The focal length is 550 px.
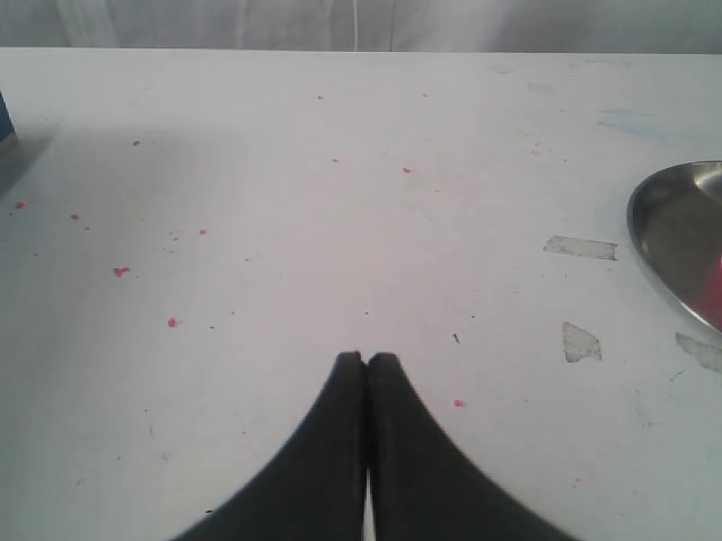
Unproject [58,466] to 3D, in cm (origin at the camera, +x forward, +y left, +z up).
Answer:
(25.8, 13.9, -10.2)

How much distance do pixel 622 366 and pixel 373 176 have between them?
0.787 ft

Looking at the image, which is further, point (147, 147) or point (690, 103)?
point (690, 103)

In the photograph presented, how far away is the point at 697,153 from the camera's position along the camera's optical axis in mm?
532

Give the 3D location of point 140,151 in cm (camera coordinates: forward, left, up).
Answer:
(48.3, 18.9, 8.1)

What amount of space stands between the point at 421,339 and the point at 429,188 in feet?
0.547

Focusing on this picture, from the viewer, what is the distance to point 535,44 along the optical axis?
2.620 ft

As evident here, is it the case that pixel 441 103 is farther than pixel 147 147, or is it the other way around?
pixel 441 103

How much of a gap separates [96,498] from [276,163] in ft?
0.974

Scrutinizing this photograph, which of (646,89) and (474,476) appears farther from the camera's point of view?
(646,89)

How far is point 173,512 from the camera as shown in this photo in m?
0.244

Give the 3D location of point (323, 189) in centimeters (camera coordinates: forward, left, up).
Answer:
(44.8, 2.9, 4.5)

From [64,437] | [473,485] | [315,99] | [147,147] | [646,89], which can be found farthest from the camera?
[646,89]

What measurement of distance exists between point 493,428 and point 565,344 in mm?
80

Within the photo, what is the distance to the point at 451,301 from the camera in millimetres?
354

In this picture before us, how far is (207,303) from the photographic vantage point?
1.120ft

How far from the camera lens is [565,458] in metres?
0.275

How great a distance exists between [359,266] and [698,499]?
0.222m

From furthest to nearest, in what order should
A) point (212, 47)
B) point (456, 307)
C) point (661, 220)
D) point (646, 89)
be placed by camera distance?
point (212, 47) → point (646, 89) → point (661, 220) → point (456, 307)

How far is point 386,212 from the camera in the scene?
42.7 cm

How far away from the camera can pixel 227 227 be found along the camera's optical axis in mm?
403

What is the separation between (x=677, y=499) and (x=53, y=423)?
0.300 meters

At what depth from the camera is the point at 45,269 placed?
35.9 cm
